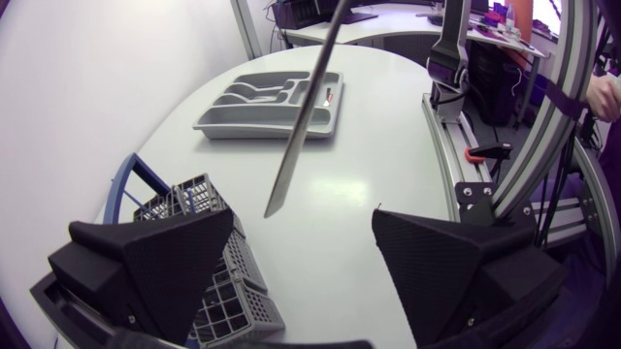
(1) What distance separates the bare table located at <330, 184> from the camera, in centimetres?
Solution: It's about 38.3 centimetres away.
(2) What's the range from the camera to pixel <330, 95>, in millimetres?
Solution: The camera is 585 millimetres from pixel <330, 95>.
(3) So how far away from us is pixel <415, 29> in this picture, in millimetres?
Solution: About 981 millimetres.
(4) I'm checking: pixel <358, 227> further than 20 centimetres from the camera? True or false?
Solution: True.
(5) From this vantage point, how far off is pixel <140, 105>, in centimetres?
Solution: Pixel <140, 105> sits about 63.8 centimetres away.
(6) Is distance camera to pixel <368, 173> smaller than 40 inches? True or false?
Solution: True.
